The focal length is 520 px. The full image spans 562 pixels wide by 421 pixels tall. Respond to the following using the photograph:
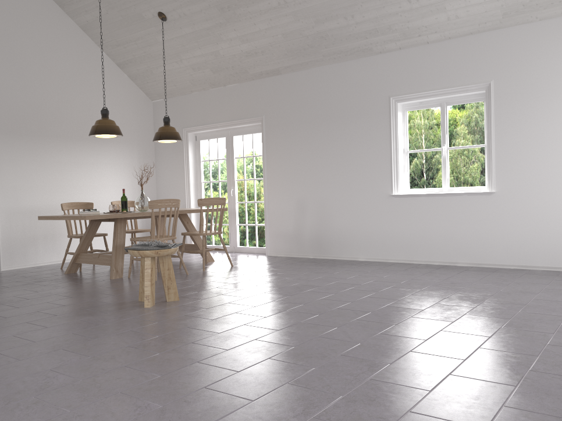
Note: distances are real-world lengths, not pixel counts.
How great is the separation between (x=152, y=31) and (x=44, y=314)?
4829 millimetres

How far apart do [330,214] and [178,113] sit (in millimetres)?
3399

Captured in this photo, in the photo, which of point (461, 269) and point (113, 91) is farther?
point (113, 91)

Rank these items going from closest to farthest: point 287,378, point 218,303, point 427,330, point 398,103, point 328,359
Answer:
point 287,378 < point 328,359 < point 427,330 < point 218,303 < point 398,103

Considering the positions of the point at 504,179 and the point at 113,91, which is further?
the point at 113,91

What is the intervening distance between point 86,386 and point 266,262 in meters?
4.53

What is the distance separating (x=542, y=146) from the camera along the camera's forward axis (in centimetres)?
549

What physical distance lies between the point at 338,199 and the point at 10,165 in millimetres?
4546

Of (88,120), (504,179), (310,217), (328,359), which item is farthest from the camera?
(88,120)

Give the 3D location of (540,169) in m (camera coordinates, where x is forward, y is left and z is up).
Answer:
(5.52, -2.76, 0.44)

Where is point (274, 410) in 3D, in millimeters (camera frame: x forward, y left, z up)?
(2146, 28, -834)

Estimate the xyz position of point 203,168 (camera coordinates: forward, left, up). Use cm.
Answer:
(876, 132, 72)

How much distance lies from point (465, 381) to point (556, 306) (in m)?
1.88

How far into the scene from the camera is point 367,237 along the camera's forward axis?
266 inches

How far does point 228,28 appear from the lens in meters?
6.99

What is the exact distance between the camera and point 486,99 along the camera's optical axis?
19.2ft

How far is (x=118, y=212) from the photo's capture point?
636 cm

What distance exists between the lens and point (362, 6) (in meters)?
6.01

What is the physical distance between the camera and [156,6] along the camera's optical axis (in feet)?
23.2

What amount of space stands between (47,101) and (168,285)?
451cm

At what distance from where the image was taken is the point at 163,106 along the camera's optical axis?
8.96m

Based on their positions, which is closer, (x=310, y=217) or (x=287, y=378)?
(x=287, y=378)

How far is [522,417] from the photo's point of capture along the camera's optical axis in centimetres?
201
